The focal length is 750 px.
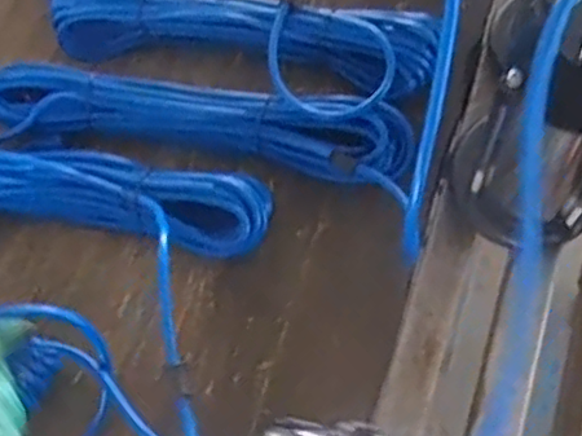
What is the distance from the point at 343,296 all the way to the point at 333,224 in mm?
61

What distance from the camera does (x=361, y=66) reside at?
637 mm

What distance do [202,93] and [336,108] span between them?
112 mm

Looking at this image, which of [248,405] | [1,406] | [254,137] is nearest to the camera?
[1,406]

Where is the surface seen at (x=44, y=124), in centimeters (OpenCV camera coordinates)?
(-20.8, -7.9, 63.6)

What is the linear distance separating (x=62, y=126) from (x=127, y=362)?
0.21 metres

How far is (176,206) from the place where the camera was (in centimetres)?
58.4

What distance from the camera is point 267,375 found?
569 mm

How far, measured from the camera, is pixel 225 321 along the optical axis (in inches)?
23.36

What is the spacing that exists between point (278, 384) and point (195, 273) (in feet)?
0.38

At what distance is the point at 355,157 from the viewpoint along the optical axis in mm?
599

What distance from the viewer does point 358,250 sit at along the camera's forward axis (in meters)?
0.60

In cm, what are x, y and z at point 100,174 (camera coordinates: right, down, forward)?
(-15.2, -3.5, 59.8)

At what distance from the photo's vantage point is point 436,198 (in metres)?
0.63

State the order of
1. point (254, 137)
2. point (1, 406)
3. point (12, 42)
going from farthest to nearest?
point (12, 42) > point (254, 137) > point (1, 406)

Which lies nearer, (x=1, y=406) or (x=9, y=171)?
(x=1, y=406)

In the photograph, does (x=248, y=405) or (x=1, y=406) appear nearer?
(x=1, y=406)

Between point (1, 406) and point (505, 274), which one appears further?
point (505, 274)

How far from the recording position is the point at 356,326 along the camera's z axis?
0.58 m

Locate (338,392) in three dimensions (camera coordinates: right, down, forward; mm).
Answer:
(35, 130, 561)

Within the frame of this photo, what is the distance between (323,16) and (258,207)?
17.8cm

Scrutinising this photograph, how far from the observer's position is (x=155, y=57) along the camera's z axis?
685 mm

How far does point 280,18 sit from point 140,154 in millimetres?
166
